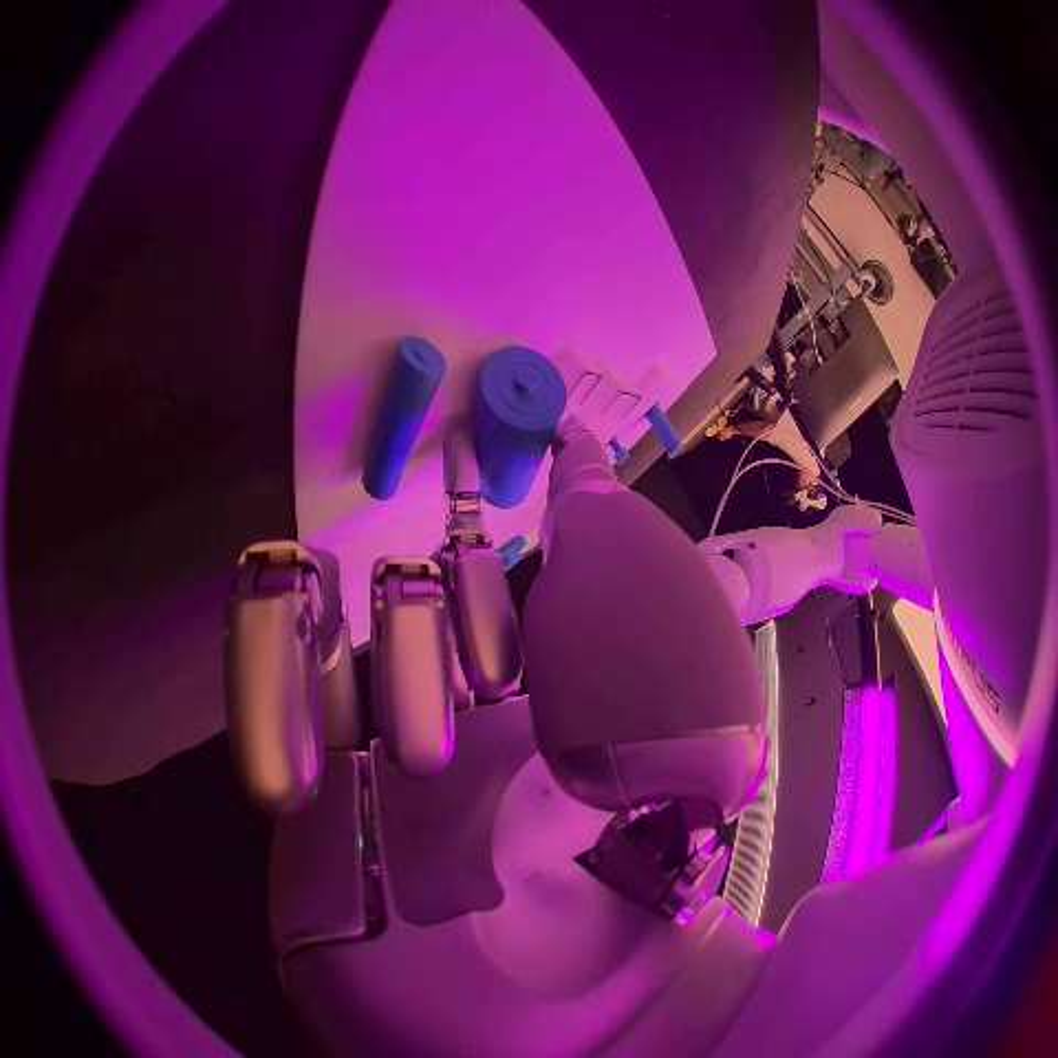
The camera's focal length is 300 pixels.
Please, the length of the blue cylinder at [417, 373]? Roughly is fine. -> 5 centimetres
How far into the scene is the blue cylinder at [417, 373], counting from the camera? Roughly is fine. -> 7 centimetres
